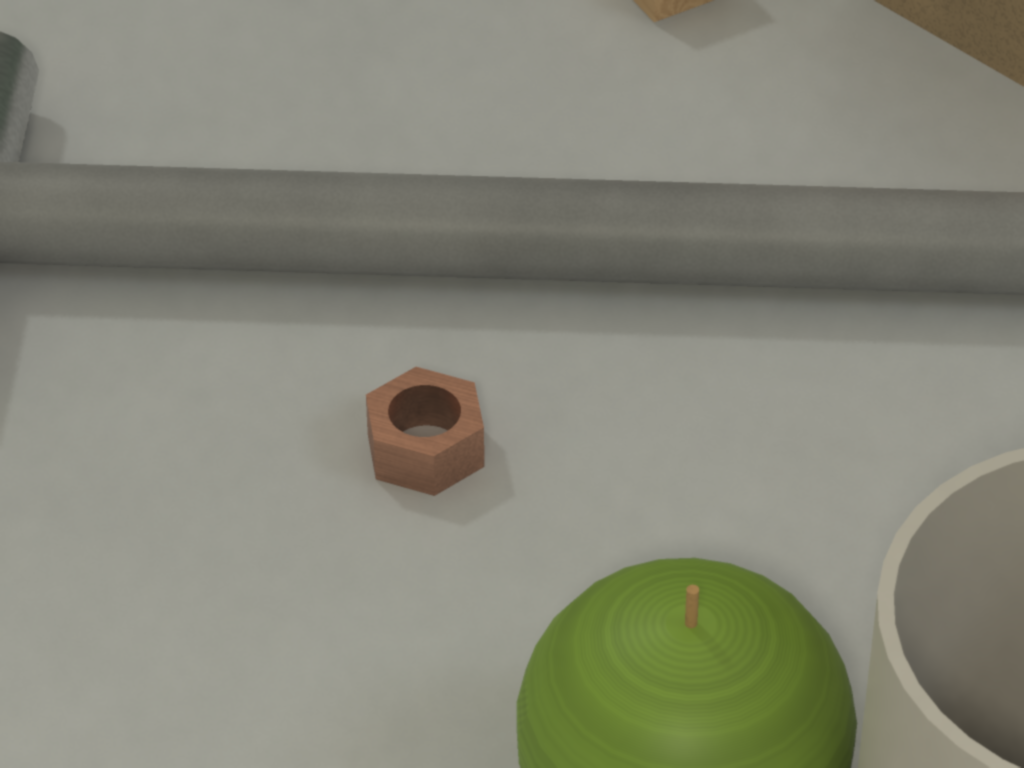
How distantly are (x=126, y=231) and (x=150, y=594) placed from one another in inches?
4.06

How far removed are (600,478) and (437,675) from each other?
7.0 cm

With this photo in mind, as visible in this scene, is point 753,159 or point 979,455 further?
point 753,159

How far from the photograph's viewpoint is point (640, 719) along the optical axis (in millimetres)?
657

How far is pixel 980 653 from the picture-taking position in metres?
0.685

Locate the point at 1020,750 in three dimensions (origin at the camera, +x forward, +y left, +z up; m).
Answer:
(0.712, -0.108, -0.078)

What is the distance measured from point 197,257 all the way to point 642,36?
0.149 meters

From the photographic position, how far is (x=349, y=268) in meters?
0.820

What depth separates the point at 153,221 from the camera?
2.674 feet

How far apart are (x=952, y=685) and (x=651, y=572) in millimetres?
66

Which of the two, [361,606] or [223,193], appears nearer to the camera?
[361,606]

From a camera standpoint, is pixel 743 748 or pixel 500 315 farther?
pixel 500 315

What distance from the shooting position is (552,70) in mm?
887

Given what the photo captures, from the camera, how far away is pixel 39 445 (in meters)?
0.791

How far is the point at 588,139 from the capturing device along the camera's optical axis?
867 mm

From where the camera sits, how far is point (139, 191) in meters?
0.816

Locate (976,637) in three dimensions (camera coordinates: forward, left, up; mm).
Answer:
(680, -94, -51)
